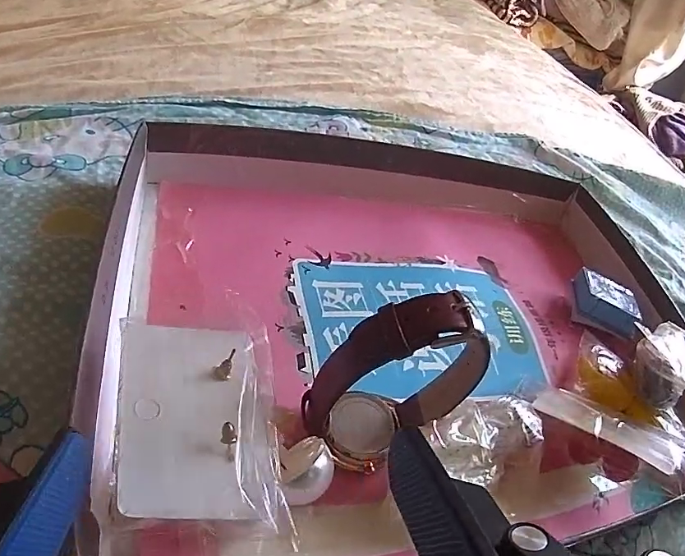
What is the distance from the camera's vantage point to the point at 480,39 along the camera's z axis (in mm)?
808

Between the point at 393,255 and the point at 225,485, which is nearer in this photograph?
the point at 225,485

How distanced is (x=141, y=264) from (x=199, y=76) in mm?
248

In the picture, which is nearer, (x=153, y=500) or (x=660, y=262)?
(x=153, y=500)

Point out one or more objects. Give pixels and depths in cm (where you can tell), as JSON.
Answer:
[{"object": "wristwatch", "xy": [401, 362]}, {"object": "shallow box", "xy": [105, 313], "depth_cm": 16.1}, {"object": "earring card", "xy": [187, 436], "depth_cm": 11.3}]

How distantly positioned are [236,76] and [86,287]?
0.904 feet

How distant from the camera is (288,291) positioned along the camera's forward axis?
231 millimetres

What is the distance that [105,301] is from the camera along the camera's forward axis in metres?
0.165

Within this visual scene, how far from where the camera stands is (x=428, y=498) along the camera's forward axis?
9.1cm

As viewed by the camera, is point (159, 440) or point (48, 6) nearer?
point (159, 440)

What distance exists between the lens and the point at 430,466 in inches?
3.86

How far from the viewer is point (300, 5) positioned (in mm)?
684

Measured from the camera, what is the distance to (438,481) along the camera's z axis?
9.3cm

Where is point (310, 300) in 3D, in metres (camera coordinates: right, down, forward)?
(-0.015, 0.010, 0.230)

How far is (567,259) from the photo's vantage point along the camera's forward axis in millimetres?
330

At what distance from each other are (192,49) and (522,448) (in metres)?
0.444

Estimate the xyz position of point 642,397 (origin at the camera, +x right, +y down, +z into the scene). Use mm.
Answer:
(148, 53, 209)

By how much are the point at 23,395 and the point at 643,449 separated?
241mm
